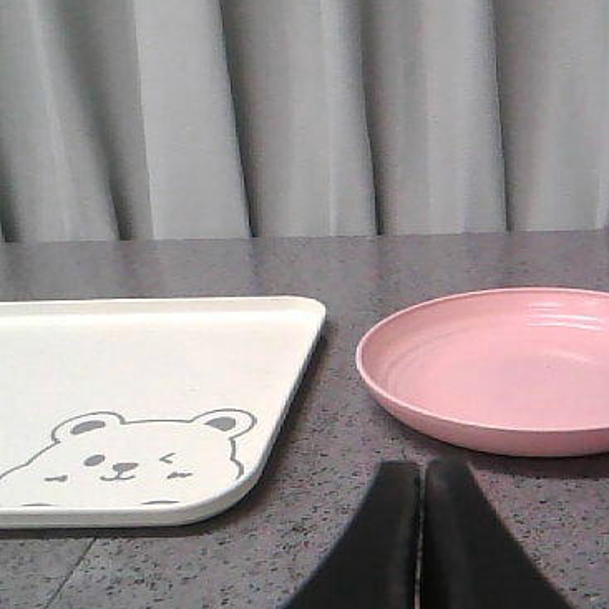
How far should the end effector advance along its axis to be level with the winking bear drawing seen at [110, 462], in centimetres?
24.6
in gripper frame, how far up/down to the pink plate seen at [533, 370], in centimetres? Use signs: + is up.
-13.0
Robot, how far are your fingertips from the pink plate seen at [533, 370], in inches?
14.2
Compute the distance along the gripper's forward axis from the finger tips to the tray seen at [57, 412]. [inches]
12.0
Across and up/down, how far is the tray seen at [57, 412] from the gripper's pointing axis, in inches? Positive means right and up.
(-7.8, -5.5)
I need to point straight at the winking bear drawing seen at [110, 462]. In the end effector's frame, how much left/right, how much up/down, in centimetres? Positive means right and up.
(-14.9, -13.8)
